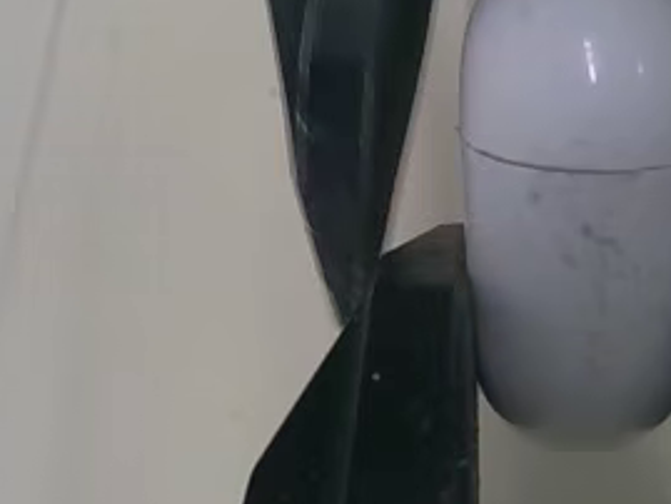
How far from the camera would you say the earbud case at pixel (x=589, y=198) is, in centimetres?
7.2 centimetres.

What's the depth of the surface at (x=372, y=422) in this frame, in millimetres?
67 millimetres.

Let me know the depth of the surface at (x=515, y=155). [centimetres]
7.4 centimetres.

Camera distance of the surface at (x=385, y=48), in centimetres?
9.5 centimetres.

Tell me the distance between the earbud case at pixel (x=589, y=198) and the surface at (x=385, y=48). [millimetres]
32 millimetres.

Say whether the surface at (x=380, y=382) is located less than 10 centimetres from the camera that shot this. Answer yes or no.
Yes.

